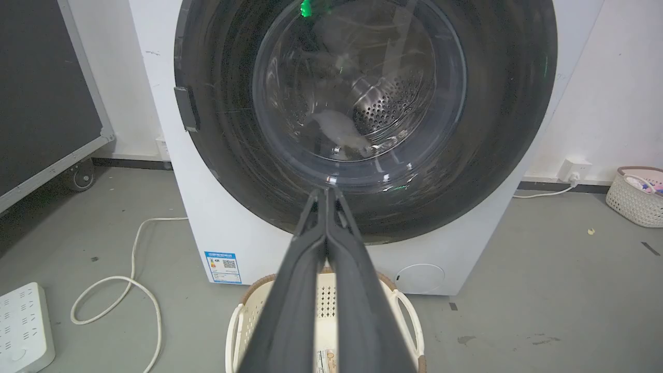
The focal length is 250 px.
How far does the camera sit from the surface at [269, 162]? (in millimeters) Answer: ~415 millimeters
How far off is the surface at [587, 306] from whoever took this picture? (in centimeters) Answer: ~62.1 centimeters
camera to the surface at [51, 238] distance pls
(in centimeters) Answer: ~74.1 centimeters
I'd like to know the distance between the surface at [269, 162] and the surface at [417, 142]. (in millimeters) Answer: ~254 millimeters
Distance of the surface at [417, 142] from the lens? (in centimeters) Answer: ~43.4 centimeters
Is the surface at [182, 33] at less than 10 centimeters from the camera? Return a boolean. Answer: False
